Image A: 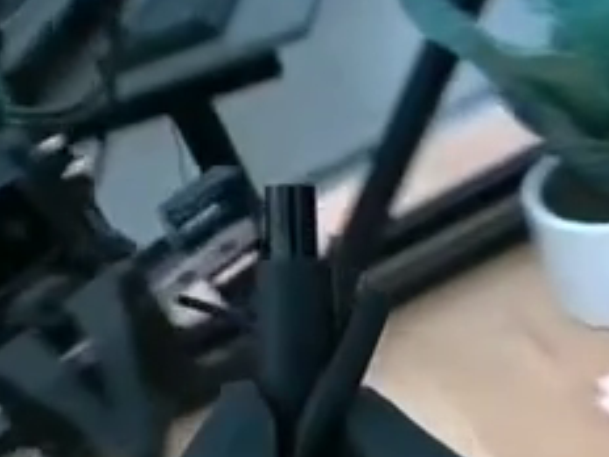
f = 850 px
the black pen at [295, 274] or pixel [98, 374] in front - the black pen at [295, 274]
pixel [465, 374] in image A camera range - 50.4 cm
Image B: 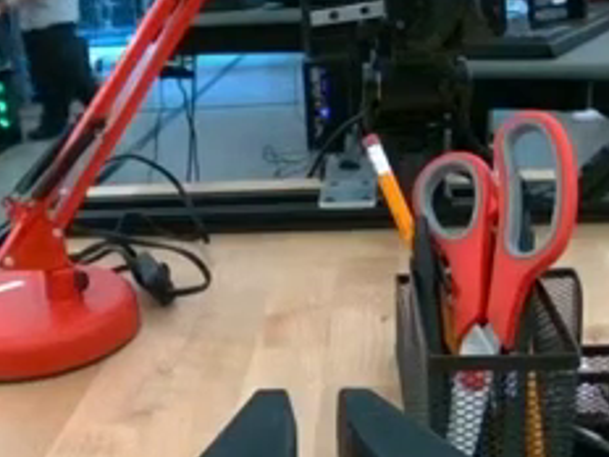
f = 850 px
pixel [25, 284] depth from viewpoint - 57.5 cm
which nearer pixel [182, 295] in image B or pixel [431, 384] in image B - pixel [431, 384] in image B
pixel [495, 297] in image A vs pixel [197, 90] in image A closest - pixel [495, 297] in image A
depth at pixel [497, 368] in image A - 49.8 cm
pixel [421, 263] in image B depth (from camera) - 37.9 cm
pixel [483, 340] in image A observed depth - 52.0 cm
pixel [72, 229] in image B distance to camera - 77.6 cm
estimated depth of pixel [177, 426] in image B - 45.4 cm
